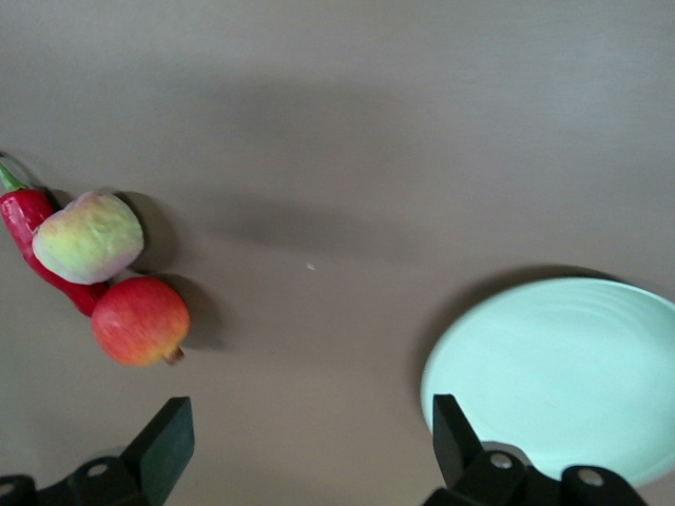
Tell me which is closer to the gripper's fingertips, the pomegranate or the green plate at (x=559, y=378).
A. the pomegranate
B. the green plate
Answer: A. the pomegranate
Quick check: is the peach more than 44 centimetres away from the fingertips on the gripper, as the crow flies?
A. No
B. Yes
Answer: A. No
